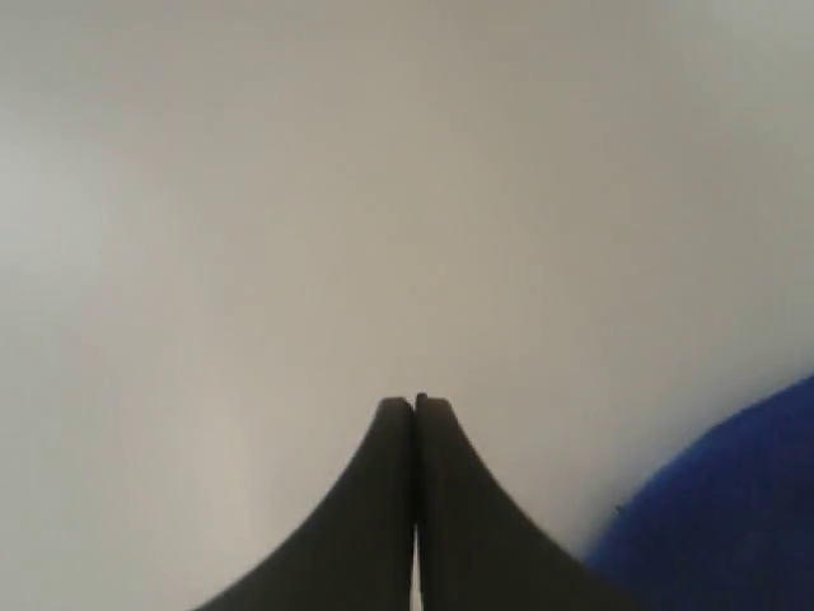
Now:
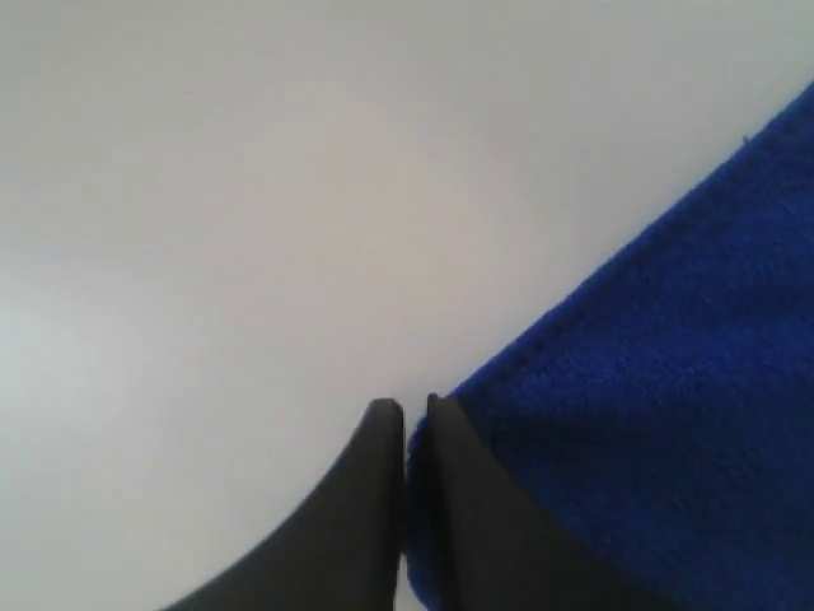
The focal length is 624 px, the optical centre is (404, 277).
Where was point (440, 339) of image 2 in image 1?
[507, 353]
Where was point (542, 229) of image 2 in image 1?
[611, 302]
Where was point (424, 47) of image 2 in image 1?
[571, 130]
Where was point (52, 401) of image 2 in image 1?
[184, 286]
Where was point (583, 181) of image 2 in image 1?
[653, 279]
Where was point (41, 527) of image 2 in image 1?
[143, 379]
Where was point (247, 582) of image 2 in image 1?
on the gripper
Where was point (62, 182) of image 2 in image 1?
[248, 117]
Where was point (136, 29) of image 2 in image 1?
[349, 20]
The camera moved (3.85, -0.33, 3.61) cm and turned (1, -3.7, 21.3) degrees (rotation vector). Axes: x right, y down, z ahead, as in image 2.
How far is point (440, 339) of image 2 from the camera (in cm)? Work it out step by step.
Match in image 1: (507, 353)
Lens distortion: small
Without the rotation = (507, 353) rotated by (-1, 3.7, -21.3) degrees = (571, 314)
Disparity in x = 571 - 440 = 131 px
Pixels from centre = 571 - 404 = 167 px
Depth = (focal length * move right - pixels from centre * move ahead) / disparity = (624 * 3.85 - 167 * 3.61) / 131 = (2402.4 - 602.87) / 131 = 1799.53 / 131 = 13.7 cm
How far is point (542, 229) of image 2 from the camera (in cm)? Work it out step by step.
Match in image 1: (611, 302)
Lens distortion: small
Without the rotation = (611, 302) rotated by (-1, 3.7, -21.3) degrees = (653, 227)
Disparity in x = 653 - 542 = 111 px
Pixels from centre = 653 - 404 = 249 px
Depth = (focal length * move right - pixels from centre * move ahead) / disparity = (624 * 3.85 - 249 * 3.61) / 111 = (2402.4 - 898.89) / 111 = 1503.51 / 111 = 13.5 cm
